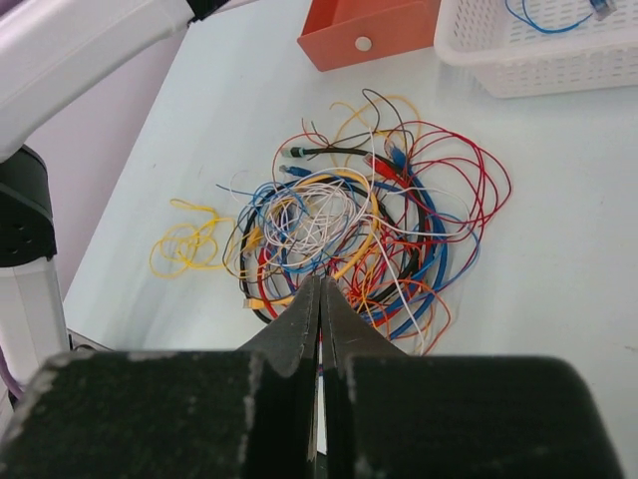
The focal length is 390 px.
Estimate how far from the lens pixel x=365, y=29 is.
0.499m
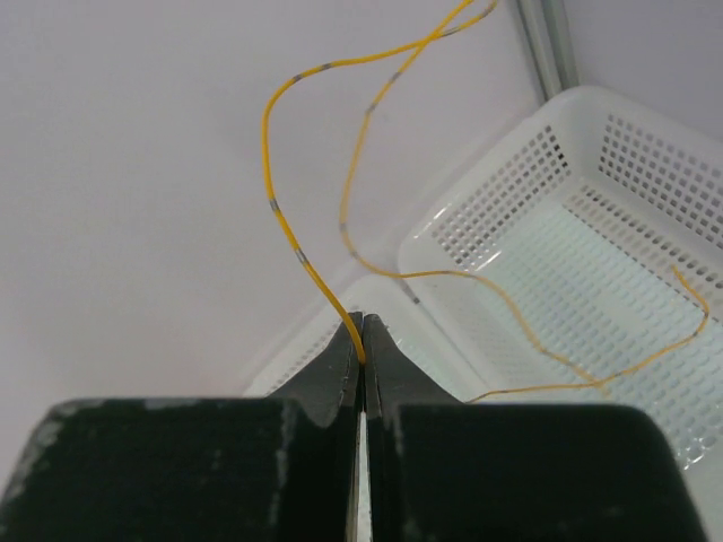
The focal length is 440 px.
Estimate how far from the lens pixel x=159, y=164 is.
0.311m
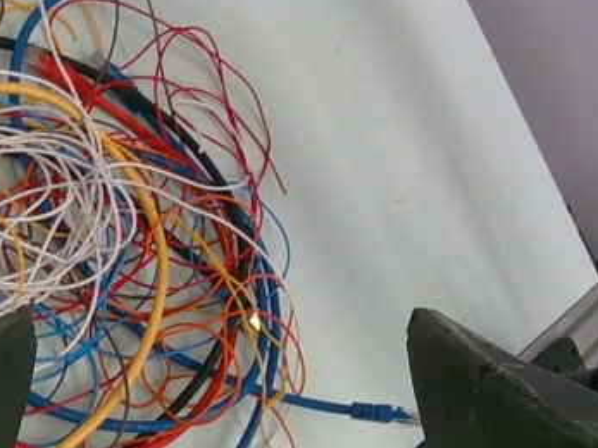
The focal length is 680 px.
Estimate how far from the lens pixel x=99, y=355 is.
0.337m
